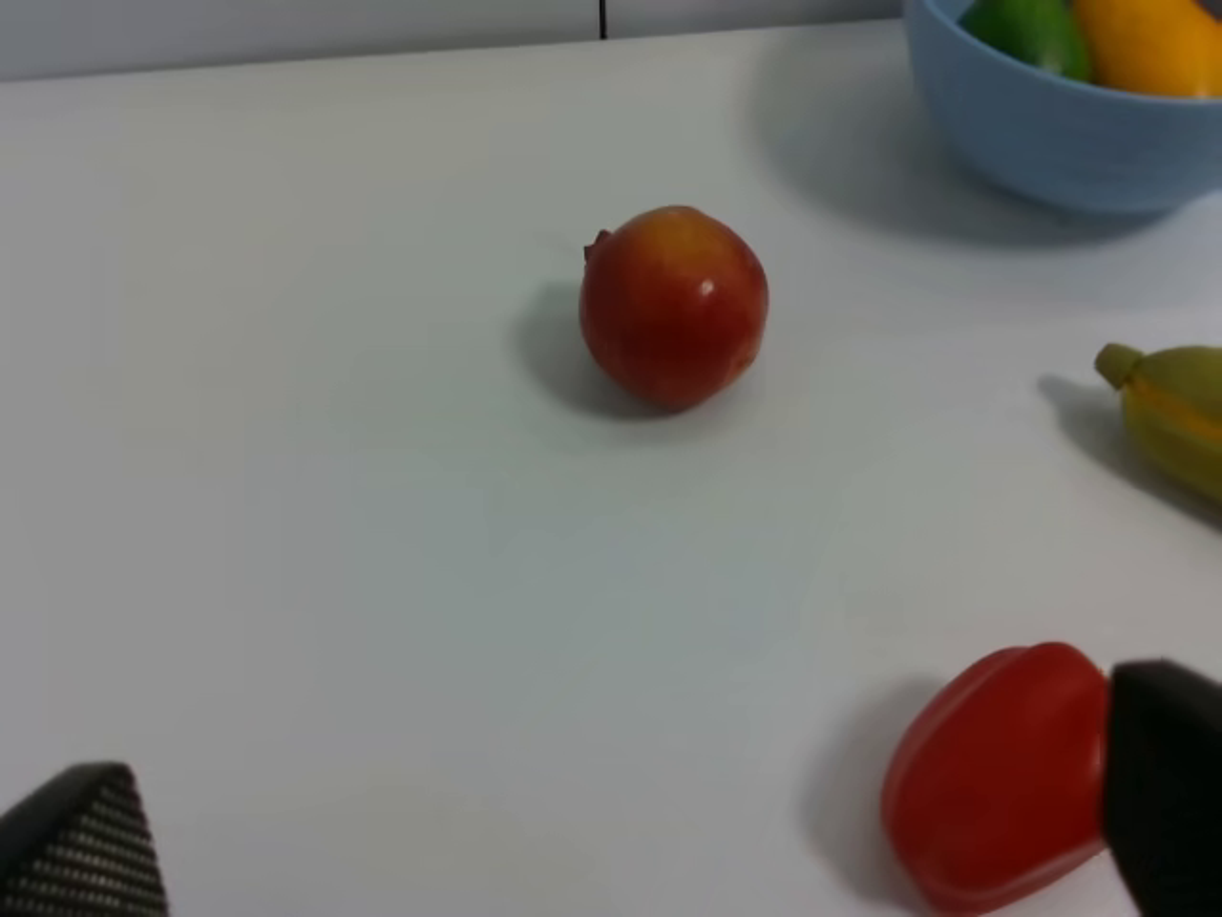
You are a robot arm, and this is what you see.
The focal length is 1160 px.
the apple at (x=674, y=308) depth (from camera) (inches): 17
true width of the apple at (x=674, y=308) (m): 0.07
